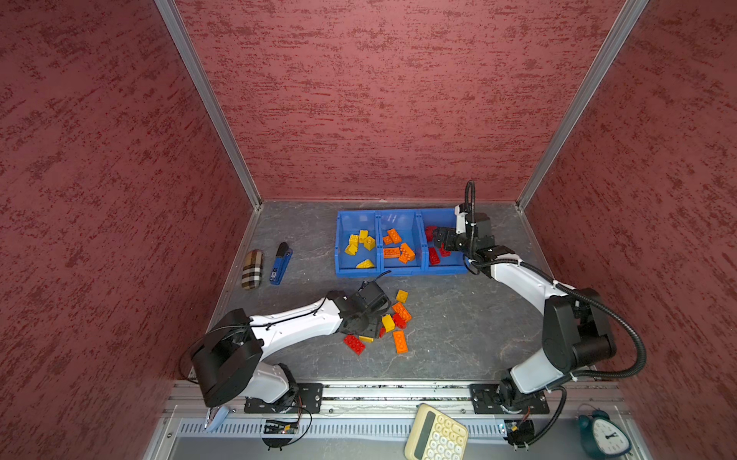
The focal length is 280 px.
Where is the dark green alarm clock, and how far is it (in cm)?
(602, 437), 67.1 cm
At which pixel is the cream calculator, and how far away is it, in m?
(434, 434), 0.692 m
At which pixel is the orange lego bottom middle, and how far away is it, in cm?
(400, 339), 85.7 cm
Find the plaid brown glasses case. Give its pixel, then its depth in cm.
(253, 262), 100.2 cm
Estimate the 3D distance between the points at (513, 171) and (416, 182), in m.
0.398
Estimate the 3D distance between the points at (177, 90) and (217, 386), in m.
0.795
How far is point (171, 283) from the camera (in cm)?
76.6
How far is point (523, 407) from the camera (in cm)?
69.4
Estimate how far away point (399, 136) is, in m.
1.014
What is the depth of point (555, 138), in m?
0.999
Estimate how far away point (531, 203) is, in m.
1.217
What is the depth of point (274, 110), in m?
0.947
